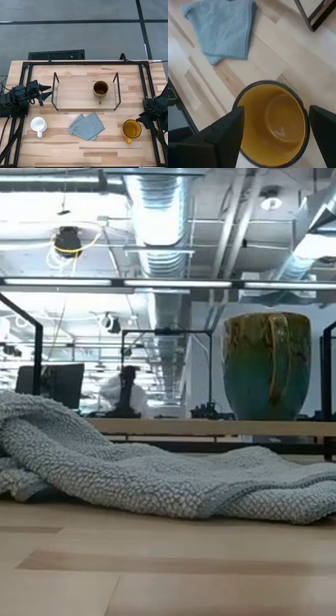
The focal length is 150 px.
Report the distance the yellow mug at (271, 123) lies ahead of the fingertips along the gripper's heading.
[A] 15 millimetres [B] 142 millimetres [C] 32 millimetres [D] 67 millimetres

B

vertical distance from gripper axis to the yellow mug at (271, 123) (gripper frame)?
[A] down 112 millimetres [B] up 112 millimetres

A

